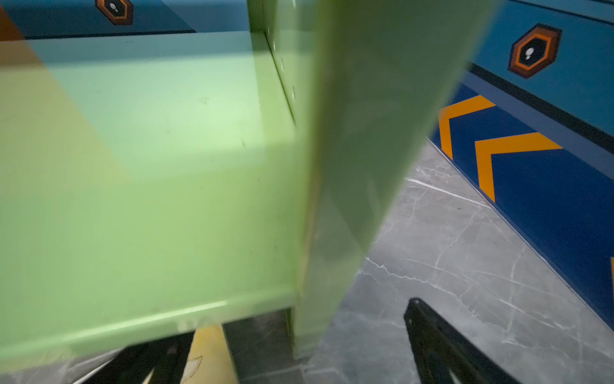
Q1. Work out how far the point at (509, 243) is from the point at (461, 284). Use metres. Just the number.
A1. 0.07

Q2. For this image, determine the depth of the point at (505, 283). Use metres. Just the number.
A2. 0.18

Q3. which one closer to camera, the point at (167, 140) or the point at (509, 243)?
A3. point at (167, 140)

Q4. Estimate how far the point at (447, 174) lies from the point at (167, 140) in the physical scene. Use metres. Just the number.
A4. 0.29

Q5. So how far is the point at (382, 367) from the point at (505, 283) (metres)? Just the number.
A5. 0.13

